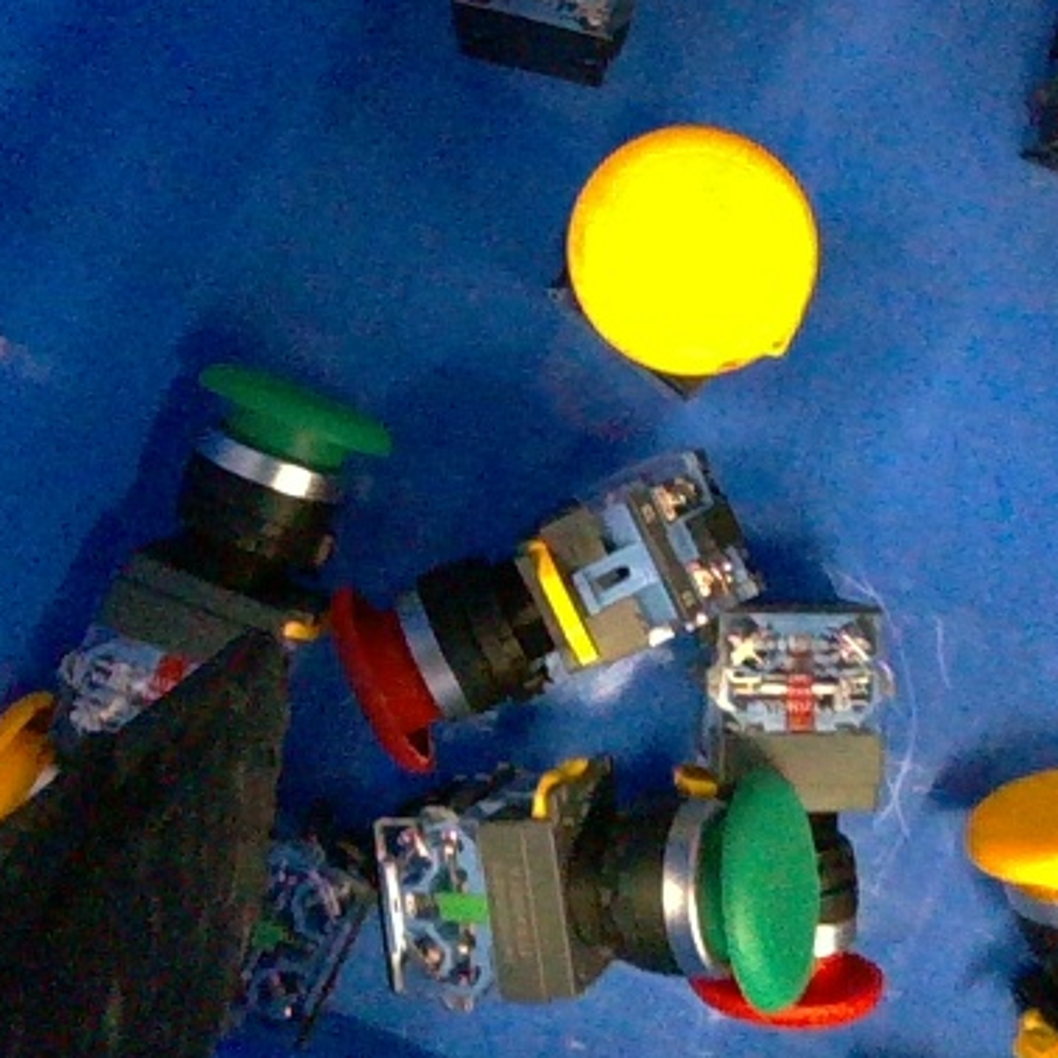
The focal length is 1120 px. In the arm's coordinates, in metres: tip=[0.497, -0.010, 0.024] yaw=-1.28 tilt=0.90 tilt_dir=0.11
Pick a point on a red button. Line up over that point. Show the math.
Red button: at (382, 678)
Where the gripper would land: (511, 751)
Gap right in the picture ≈ -0.027 m
Gap up in the picture ≈ 0.009 m
Picture right, in the arm's axes = (cos(yaw), sin(yaw)) = (cos(-1.28), sin(-1.28)) = (0.287, -0.958)
Picture up, in the arm's axes = (-sin(yaw), cos(yaw)) = (0.958, 0.287)
Move = gap right × picture right + gap up × picture up = -0.027 × (0.287, -0.958) + 0.009 × (0.958, 0.287) = (0.001, 0.028) m
Goal = tip + move = (0.497, -0.010) + (0.001, 0.028) = (0.498, 0.018) m
Length of the move = √(0.001² + 0.028²) = 0.028 m
Already lined up (within 0.02 m)? 0.028 ≥ 0.02, so no
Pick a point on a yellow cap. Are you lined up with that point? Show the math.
Yellow cap: at (695, 250)
Where the gripper would land: (511, 751)
Gap right in the picture ≈ 0.008 m
Gap up in the picture ≈ 0.061 m
Picture right, in the arm's axes = (cos(yaw), sin(yaw)) = (cos(-1.28), sin(-1.28)) = (0.287, -0.958)
Picture up, in the arm's axes = (-sin(yaw), cos(yaw)) = (0.958, 0.287)
Move = gap right × picture right + gap up × picture up = 0.008 × (0.287, -0.958) + 0.061 × (0.958, 0.287) = (0.061, 0.010) m
Goal = tip + move = (0.497, -0.010) + (0.061, 0.010) = (0.558, 0.000) m
Length of the move = √(0.061² + 0.010²) = 0.062 m
Lined up (within 0.02 m)? 0.062 ≥ 0.02, so no
